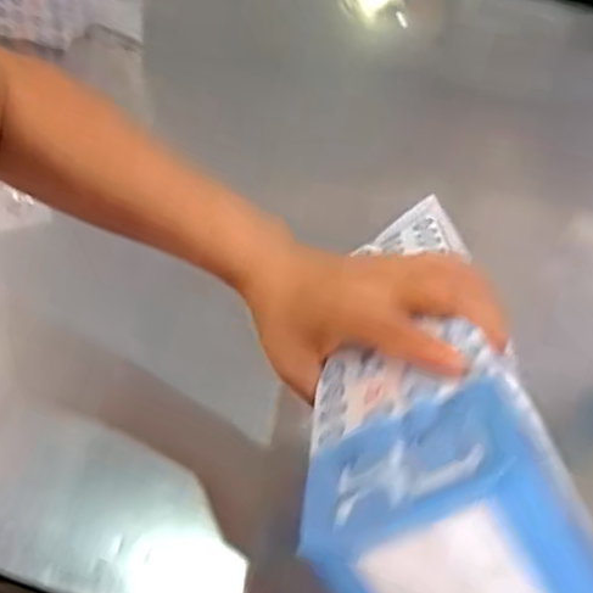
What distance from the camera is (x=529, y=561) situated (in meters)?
0.283

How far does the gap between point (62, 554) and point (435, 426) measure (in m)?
0.383

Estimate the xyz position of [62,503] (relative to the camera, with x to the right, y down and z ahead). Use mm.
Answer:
(-182, 162, 619)

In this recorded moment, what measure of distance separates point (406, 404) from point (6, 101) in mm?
274

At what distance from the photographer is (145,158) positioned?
1.476 ft

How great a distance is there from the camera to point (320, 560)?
0.974 feet

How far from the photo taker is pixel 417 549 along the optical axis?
285 millimetres

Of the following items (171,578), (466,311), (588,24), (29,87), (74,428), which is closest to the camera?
(466,311)

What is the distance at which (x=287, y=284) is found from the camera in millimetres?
436

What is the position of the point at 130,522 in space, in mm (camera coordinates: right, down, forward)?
(-128, 175, 618)

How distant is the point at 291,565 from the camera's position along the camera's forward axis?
71.9 cm

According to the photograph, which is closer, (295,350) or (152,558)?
(295,350)

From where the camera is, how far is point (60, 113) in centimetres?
44.6

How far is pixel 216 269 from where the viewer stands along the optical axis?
467mm

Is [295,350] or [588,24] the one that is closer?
[295,350]

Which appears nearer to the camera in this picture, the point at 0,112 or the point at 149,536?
the point at 0,112

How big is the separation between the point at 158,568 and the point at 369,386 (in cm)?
30.2

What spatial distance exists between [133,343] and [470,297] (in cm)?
37.8

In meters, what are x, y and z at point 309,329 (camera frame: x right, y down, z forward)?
(0.007, 0.017, 0.428)

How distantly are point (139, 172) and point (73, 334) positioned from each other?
11.35 inches

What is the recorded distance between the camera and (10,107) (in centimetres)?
44.5

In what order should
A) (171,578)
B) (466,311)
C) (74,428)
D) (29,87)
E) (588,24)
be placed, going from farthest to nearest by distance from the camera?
1. (588,24)
2. (74,428)
3. (171,578)
4. (29,87)
5. (466,311)

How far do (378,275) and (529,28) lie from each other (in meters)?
0.751
